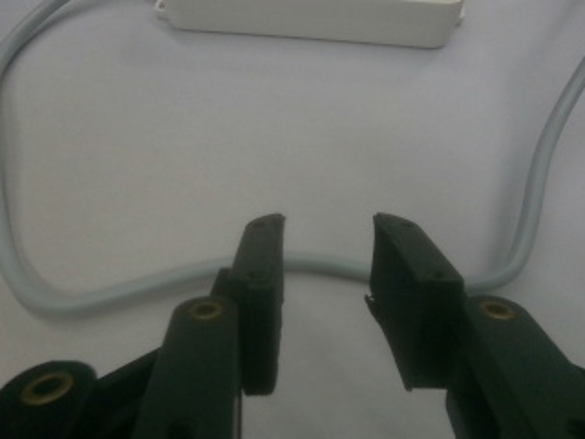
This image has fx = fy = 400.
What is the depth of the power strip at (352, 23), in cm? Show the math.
Physical span ≈ 16.1 cm
Edges: (170, 23), (459, 23)
Span in pixels = 459 - 170 = 289 px
Distance = focal length * physical span / span in pixels = 400 * 16.1 / 289 = 22.3 cm
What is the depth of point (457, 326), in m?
0.070
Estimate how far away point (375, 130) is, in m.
0.198
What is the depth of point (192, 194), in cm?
18.0
